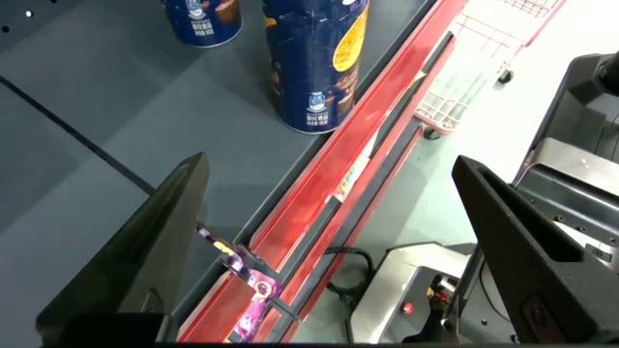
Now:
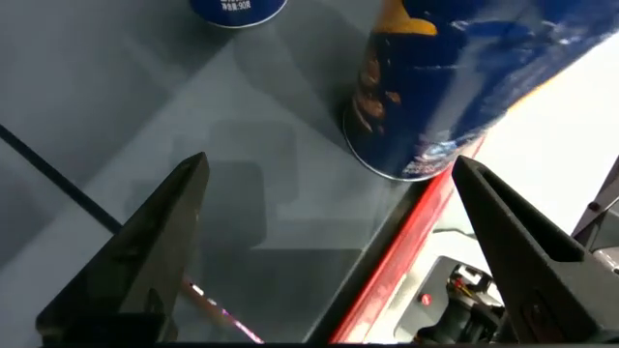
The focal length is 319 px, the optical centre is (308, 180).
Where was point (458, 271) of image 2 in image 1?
[441, 282]
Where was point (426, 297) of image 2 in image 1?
[407, 306]
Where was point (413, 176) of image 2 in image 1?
[317, 128]
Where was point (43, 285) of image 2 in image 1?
[72, 202]
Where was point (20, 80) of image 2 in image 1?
[62, 84]
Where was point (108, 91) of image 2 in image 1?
[119, 88]
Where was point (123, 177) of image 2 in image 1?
[127, 139]
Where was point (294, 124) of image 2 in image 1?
[242, 104]
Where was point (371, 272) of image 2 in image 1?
[289, 190]
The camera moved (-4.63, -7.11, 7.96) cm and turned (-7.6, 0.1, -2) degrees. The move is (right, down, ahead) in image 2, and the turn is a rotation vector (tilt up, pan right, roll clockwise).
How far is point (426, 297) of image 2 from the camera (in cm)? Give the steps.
In image 1: (407, 306)
Lens distortion: small
Corrected for the turn = (407, 306) rotated by (7.6, -0.1, 2) degrees = (399, 262)
Parallax in y = 262 − 297 = -35 px
Pixels from centre = 262 − 180 = 82 px
Depth = (focal length × move down − pixels from centre × move ahead) / parallax = (319 × (-7.11) − 82 × 7.96) / (-35) = (-2268.09 − 652.72) / (-35) = -2920.81 / (-35) = 83.5 cm
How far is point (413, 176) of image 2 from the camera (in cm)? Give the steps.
In image 1: (317, 128)
Lens distortion: small
Corrected for the turn = (317, 128) rotated by (7.6, -0.1, 2) degrees = (319, 84)
Parallax in x = 319 − 413 = -94 px
Pixels from centre = 319 − 308 = 11 px
Depth = (focal length × move right − pixels from centre × move ahead) / parallax = (319 × (-4.63) − 11 × 7.96) / (-94) = (-1476.97 − 87.56) / (-94) = -1564.53 / (-94) = 16.6 cm
